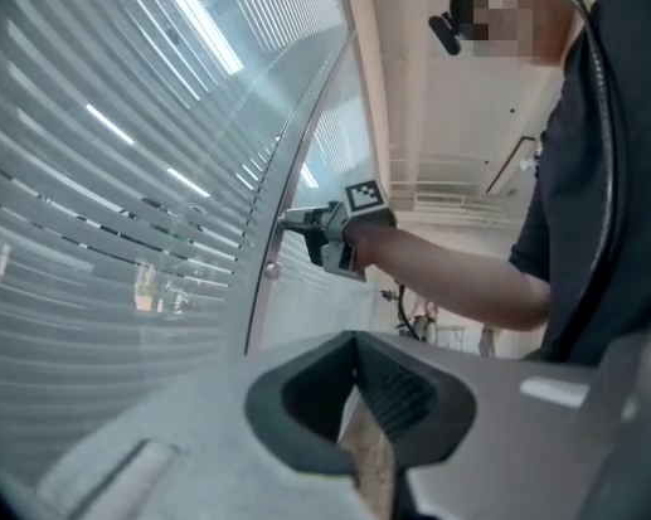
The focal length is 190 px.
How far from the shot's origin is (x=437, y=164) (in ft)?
9.06

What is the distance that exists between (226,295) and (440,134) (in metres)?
3.30

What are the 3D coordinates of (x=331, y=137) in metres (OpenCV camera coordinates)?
(0.017, -0.465, 0.637)

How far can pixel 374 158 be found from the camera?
1.57 metres

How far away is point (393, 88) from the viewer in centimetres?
180.0

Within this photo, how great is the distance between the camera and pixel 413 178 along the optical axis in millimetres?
3234

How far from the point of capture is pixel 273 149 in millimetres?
358

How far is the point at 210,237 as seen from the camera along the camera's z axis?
0.27 metres

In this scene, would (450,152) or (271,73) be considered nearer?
(271,73)

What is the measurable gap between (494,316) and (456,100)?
2.92 m

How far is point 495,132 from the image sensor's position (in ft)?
5.79

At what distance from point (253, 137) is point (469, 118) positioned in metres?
3.09

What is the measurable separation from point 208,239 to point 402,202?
4.03 meters

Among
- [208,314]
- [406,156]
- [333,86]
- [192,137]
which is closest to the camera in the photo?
[192,137]

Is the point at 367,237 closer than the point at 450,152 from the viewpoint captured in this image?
Yes

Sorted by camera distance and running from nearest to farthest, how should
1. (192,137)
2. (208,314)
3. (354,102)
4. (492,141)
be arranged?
(192,137) → (208,314) → (354,102) → (492,141)

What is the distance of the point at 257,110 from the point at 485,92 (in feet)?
9.57

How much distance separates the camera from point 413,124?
2150 mm

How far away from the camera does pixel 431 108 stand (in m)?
1.86

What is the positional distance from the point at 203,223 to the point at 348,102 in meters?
0.96

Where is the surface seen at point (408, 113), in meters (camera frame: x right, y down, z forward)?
(1.133, -2.028, 2.037)

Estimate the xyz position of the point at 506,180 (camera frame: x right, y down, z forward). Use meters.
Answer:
(2.574, -1.078, 1.864)

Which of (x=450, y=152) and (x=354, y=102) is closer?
(x=354, y=102)
